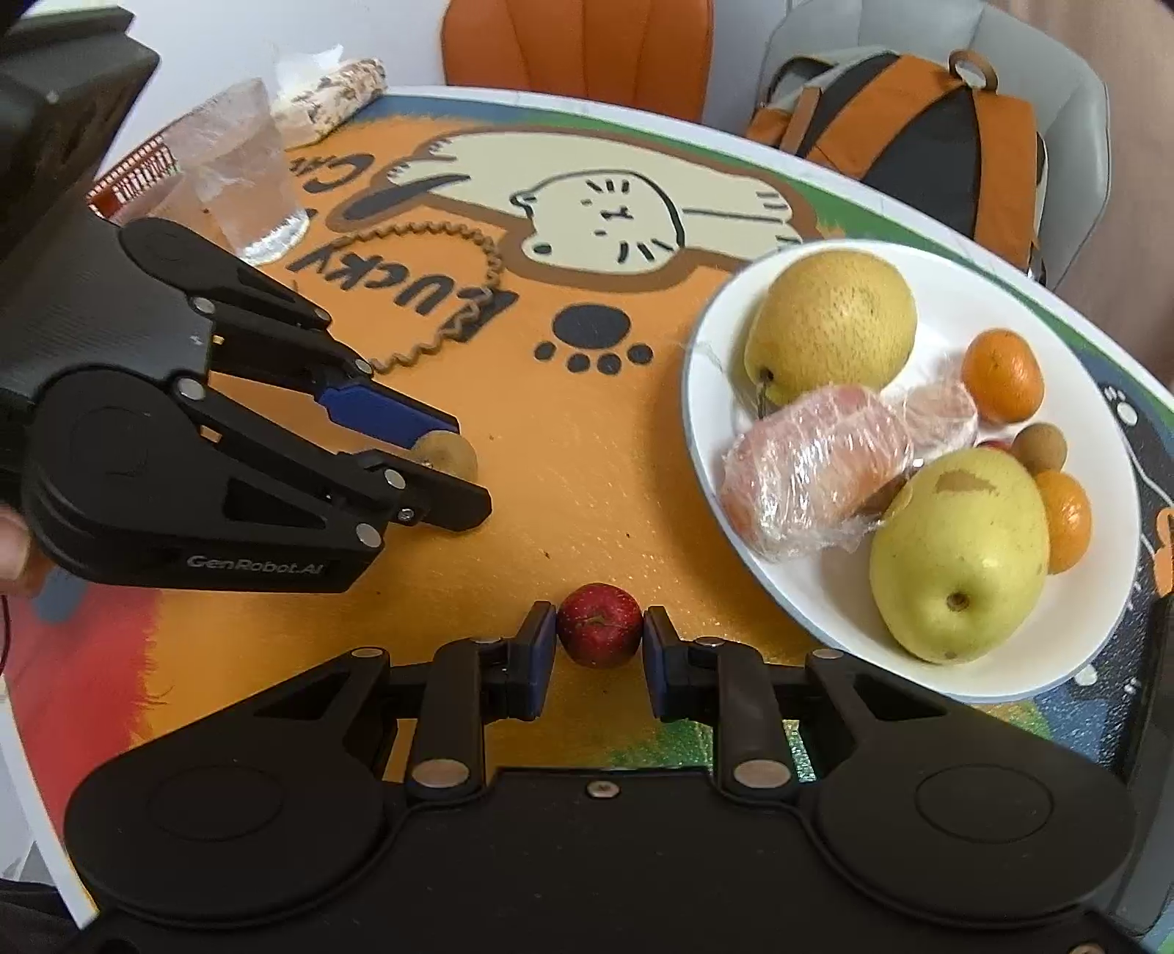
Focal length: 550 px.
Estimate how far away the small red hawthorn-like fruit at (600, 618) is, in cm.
14.9
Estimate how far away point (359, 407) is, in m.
0.169
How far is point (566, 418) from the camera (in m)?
0.228
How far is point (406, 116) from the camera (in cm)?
43.2
